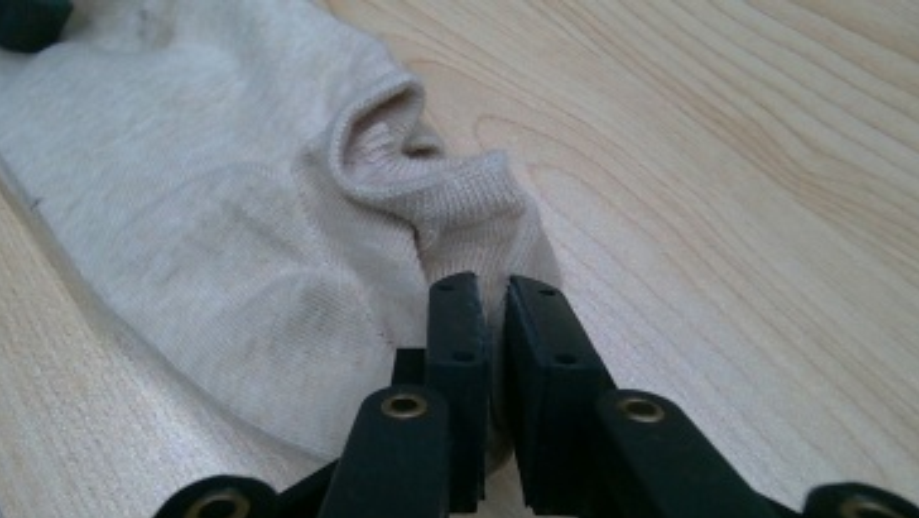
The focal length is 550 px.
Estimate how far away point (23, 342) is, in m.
0.121
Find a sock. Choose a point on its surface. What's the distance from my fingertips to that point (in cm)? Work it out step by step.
Where the fingertips would meet: pixel (489, 334), depth ≈ 11.2 cm
Sock: pixel (243, 188), depth ≈ 11.4 cm
Ahead = object depth − fingertip depth = 11.4 − 11.2 = 0.2 cm
Right of the fingertips ≈ -5.1 cm
Down from the fingertips ≈ -3.0 cm
Straight-line distance = √(ahead² + right² + down²) = √(0.2² + (-5.1)² + (-3.0)²) = 5.9 cm
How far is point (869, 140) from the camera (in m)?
0.147
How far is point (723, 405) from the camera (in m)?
0.113
